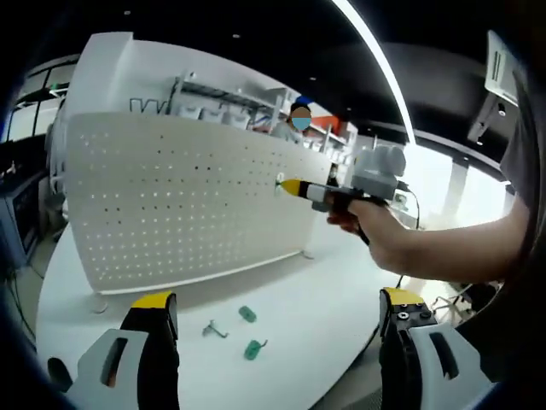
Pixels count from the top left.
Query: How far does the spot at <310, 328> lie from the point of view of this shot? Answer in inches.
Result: about 13 inches
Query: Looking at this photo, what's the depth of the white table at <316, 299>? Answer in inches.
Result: about 17 inches
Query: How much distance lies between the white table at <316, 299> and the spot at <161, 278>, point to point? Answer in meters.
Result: about 0.40 meters
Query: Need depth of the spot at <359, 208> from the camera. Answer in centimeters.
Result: about 21 centimeters
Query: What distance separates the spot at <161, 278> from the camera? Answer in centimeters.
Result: about 34 centimeters
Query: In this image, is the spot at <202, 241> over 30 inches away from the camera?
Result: no
